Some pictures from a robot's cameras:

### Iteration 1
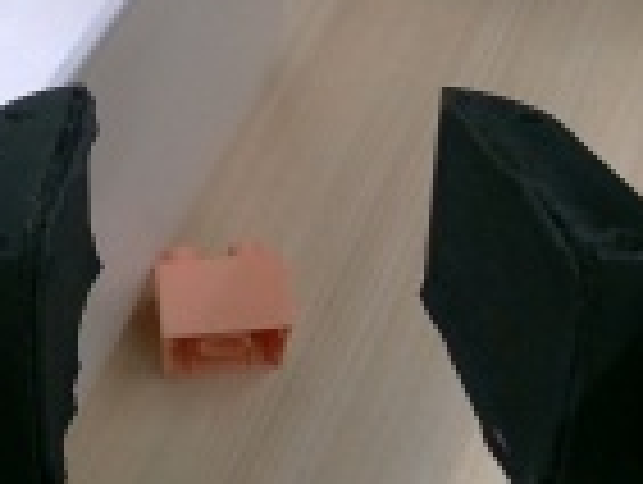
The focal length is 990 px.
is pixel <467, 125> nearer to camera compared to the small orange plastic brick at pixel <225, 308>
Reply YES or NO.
YES
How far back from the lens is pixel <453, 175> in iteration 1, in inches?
About 3.9in from the camera.
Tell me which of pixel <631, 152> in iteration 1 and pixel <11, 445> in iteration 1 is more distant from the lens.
That would be pixel <631, 152> in iteration 1.

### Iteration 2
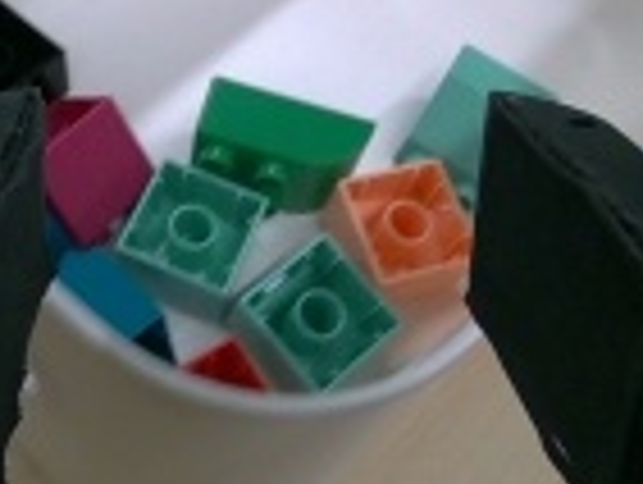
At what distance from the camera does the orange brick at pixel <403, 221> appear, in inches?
Roughly 10.8in from the viewpoint.
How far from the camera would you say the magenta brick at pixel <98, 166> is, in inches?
The depth is 10.4in.
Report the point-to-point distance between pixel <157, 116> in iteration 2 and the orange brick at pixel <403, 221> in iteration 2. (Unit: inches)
About 3.4in, straight-line.
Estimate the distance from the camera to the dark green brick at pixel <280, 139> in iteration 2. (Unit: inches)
The dark green brick at pixel <280, 139> in iteration 2 sits about 10.6in away.
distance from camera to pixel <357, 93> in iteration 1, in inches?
12.2in or so.
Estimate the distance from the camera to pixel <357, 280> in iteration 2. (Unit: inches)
Around 10.5in.
